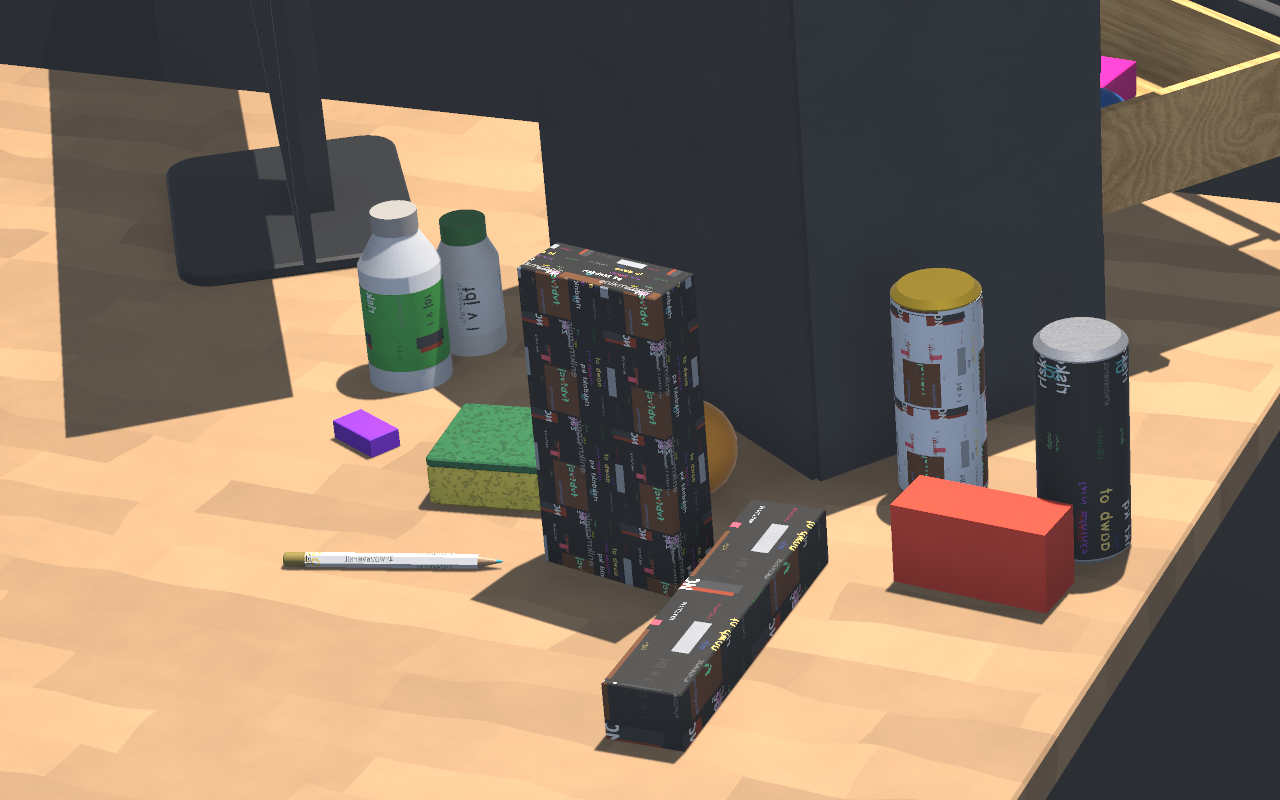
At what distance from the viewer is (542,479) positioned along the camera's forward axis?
2.062 metres

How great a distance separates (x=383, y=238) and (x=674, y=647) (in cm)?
45.7

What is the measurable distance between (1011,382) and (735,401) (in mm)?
170

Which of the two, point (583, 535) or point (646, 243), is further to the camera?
point (646, 243)

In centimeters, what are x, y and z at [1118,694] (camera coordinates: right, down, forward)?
(36.9, 22.7, 277.0)

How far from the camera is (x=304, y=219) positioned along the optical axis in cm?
225.9

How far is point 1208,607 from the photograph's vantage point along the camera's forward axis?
270.1 cm

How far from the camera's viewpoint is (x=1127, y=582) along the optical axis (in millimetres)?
2017

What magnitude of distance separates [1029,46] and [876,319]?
0.605 ft

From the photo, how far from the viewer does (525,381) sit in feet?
7.558

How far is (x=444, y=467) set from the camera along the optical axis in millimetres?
2147

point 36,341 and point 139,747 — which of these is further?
point 36,341

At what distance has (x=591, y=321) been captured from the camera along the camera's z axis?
1988 millimetres

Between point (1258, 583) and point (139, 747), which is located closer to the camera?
point (139, 747)

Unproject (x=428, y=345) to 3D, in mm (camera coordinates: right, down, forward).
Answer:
(-135, -35, 2291)

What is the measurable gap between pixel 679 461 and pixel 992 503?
177 mm

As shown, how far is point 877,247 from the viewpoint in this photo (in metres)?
2.111
